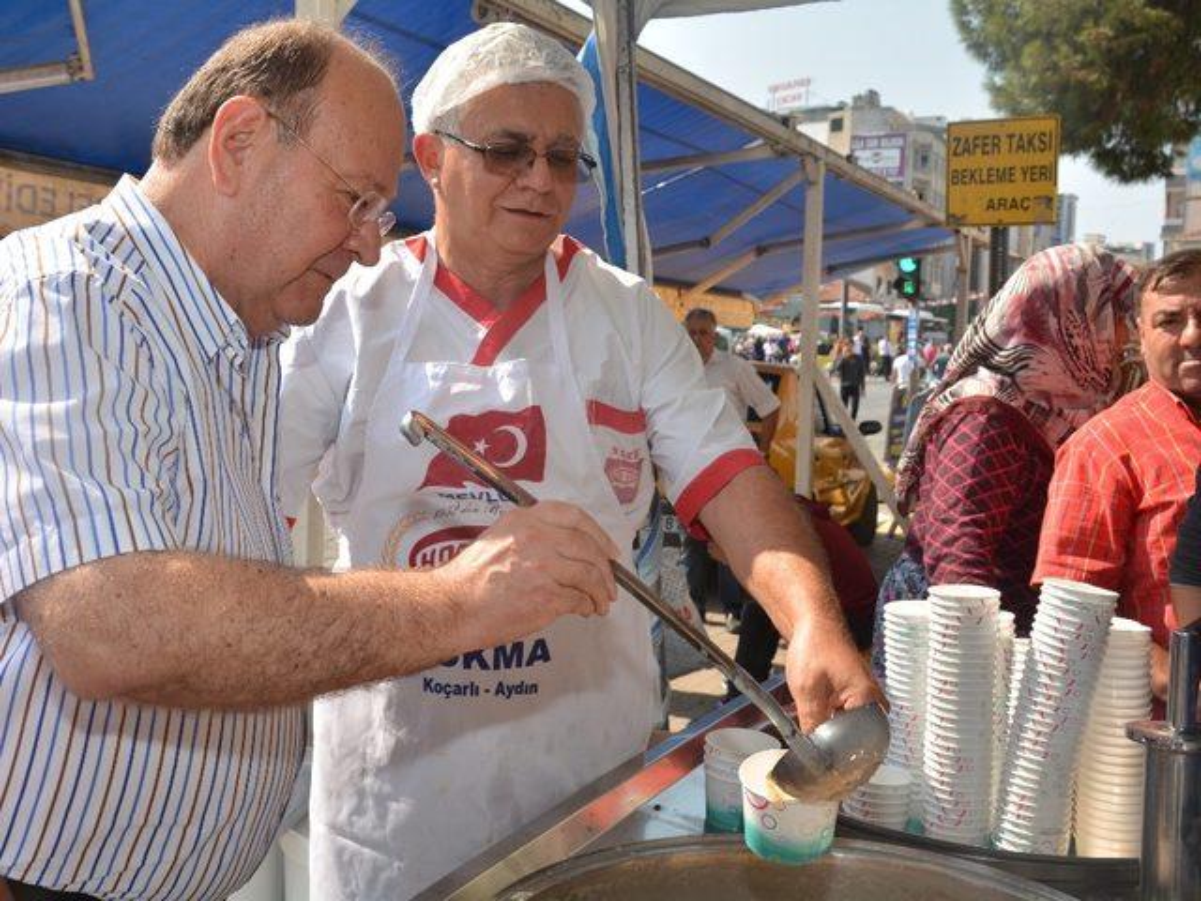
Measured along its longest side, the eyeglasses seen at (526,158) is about 0.16 m.
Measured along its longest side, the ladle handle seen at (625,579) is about 0.41 m.
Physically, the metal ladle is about 0.45 m in length.
